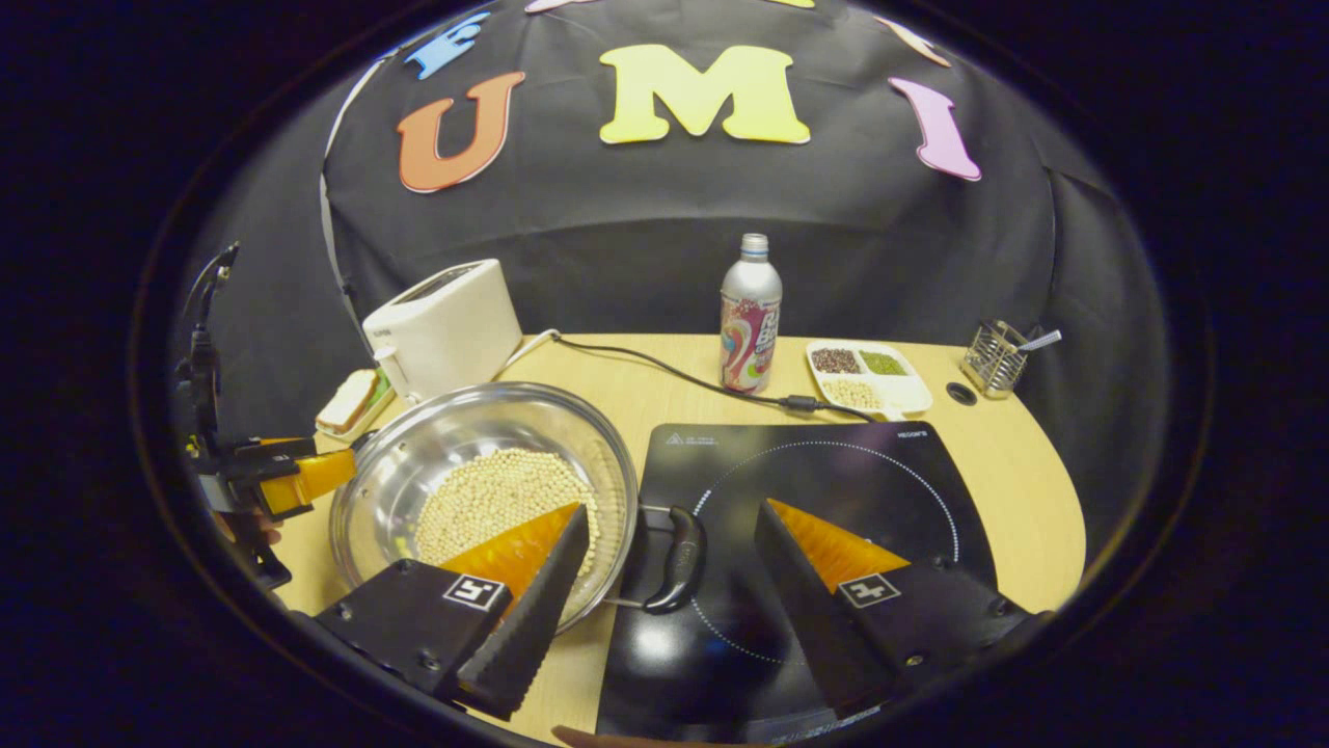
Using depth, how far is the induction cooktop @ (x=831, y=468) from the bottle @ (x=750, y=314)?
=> 19.4 cm
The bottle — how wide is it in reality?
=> 6.4 cm
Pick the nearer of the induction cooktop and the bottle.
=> the induction cooktop
